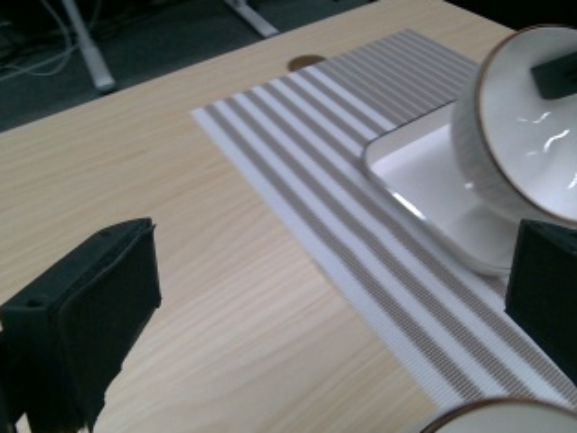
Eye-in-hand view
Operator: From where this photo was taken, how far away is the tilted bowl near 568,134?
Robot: 25.8 centimeters.
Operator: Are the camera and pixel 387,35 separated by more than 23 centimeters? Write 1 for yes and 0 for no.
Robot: 1
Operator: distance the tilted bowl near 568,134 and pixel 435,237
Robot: 10.9 centimeters.
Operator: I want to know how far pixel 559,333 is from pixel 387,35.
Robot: 48.5 centimeters.
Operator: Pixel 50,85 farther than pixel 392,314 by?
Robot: 137.2 centimeters.
